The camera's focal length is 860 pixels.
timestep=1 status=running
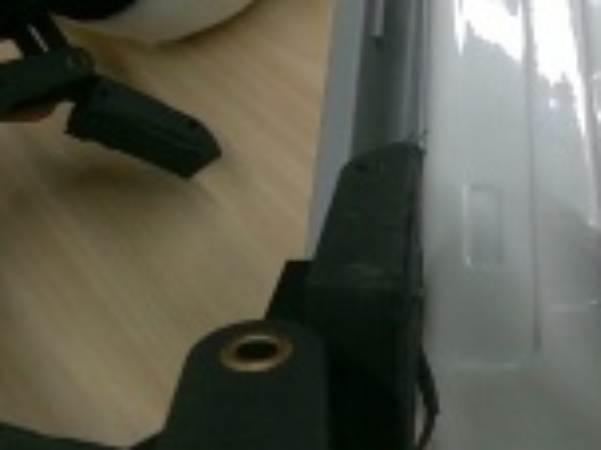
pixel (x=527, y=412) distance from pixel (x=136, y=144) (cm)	18
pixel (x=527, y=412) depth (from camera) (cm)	11
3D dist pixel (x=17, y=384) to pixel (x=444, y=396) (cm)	18
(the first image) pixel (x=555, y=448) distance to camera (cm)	10
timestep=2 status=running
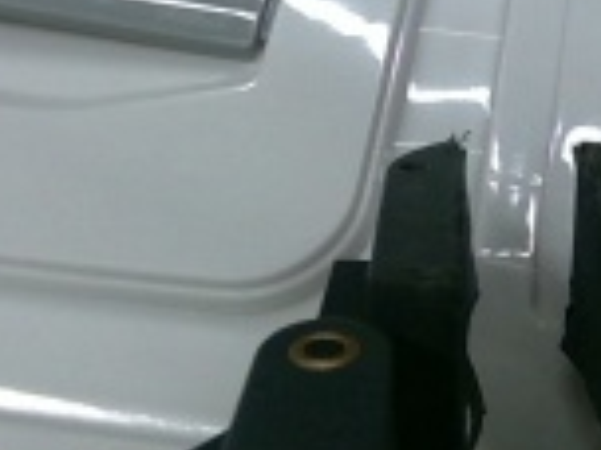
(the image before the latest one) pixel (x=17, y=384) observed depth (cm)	26
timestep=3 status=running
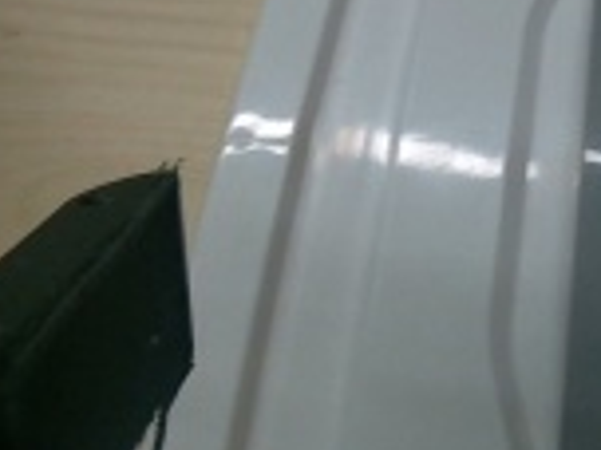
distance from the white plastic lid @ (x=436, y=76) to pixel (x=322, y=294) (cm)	5
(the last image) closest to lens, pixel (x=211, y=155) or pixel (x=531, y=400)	pixel (x=531, y=400)
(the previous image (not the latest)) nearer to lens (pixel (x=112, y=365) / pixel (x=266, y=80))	pixel (x=112, y=365)
